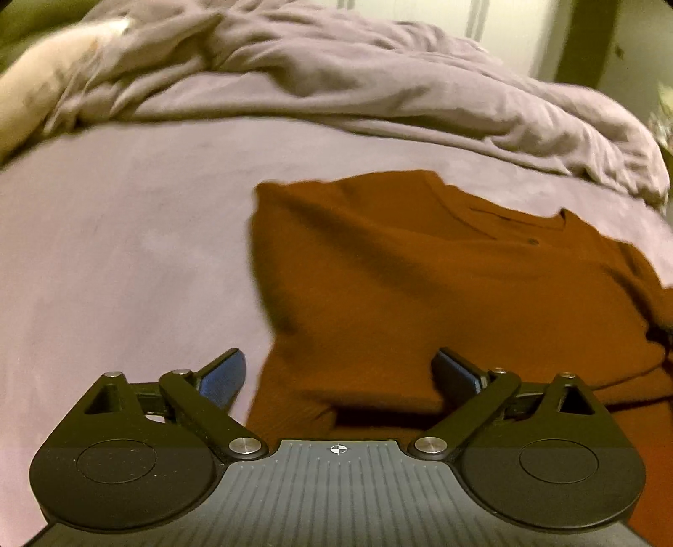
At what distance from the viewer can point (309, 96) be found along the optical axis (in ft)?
1.282

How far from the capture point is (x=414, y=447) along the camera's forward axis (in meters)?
0.061

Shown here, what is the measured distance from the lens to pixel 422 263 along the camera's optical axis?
0.192 meters

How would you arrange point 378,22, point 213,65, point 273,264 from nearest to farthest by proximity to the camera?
point 273,264 < point 213,65 < point 378,22

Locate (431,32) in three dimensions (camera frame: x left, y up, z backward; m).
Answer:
(-0.261, 0.683, -0.650)

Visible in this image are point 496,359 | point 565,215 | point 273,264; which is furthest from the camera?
point 565,215

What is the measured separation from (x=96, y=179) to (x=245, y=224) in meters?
0.216

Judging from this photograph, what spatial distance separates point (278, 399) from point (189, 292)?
3.69 inches

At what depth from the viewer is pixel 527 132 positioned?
0.390 metres

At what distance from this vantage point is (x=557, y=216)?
0.964 feet

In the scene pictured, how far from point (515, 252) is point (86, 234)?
36.3cm

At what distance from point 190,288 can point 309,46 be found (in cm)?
40.5

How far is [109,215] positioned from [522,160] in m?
0.537

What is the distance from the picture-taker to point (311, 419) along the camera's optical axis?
129 millimetres

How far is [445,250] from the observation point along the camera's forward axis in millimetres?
211

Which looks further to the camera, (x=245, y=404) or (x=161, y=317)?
(x=161, y=317)

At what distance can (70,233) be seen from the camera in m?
0.206

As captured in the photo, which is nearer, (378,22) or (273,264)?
(273,264)

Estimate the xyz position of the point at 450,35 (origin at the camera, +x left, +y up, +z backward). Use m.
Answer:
(-0.323, 0.693, -0.661)

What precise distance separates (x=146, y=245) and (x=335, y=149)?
0.765 ft

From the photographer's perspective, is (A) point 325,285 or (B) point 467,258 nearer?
(A) point 325,285

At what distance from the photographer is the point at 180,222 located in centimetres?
23.0

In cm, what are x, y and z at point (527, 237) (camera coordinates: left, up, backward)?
(-17.1, 3.6, -24.6)
